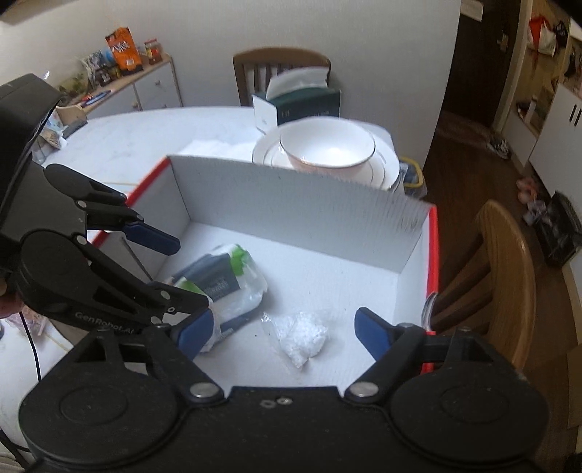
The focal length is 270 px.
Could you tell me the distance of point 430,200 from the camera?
1427 millimetres

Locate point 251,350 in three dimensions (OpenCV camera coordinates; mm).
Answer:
(-32, 98, 245)

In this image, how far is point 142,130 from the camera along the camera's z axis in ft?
1.809

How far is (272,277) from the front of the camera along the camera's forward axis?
11.59 inches

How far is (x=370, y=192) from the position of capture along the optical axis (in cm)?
22.3

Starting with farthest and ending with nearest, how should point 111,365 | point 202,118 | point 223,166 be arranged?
point 202,118 > point 223,166 > point 111,365

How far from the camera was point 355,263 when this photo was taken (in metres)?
0.300

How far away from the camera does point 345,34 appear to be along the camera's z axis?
81.4 centimetres

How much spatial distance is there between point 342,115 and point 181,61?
2.778 ft

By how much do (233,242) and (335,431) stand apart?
0.963 ft

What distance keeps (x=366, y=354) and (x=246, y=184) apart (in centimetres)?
20.6

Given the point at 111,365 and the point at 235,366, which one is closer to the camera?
the point at 111,365

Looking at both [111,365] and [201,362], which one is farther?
[201,362]

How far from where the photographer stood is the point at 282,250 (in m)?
0.316

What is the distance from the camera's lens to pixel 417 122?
103.1cm

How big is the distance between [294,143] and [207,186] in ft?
0.402

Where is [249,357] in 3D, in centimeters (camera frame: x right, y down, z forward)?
(-3.3, 10.3, 24.1)

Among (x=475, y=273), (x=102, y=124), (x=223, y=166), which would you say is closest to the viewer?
(x=223, y=166)

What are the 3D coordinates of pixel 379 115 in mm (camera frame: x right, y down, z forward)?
(426, -601, 1071)

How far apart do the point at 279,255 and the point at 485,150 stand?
251.4 centimetres

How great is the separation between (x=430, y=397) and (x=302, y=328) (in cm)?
18.9

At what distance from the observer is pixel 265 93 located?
0.440 m

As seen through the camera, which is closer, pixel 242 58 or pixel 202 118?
pixel 202 118
